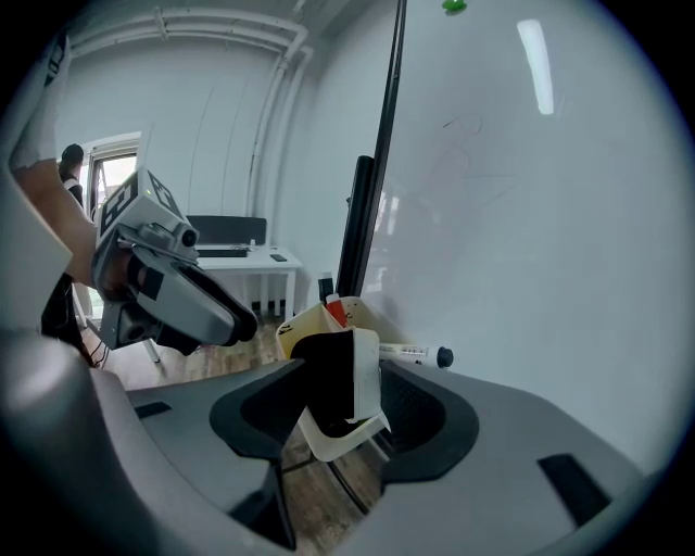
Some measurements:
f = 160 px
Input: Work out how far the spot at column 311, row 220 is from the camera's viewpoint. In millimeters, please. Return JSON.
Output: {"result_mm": 1142}
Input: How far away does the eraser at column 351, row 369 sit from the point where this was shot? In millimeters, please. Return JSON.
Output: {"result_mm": 83}
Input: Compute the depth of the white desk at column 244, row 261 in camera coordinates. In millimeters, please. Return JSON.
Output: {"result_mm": 988}
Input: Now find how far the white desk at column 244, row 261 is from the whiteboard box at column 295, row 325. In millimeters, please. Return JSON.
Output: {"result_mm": 1045}
